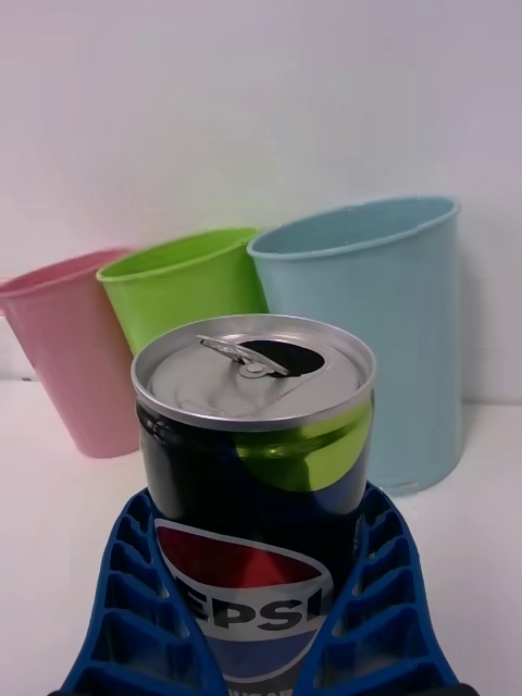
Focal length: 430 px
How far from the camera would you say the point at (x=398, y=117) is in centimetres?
Depth: 35.7 cm.
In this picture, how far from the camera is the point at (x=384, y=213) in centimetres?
Around 38.8 cm.
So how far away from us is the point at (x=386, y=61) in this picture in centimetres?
34.1 cm.
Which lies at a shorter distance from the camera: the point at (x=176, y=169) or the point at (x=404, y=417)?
The point at (x=404, y=417) is closest.
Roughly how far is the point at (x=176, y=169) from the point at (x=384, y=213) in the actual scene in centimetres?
Best guess: 23.1 cm.
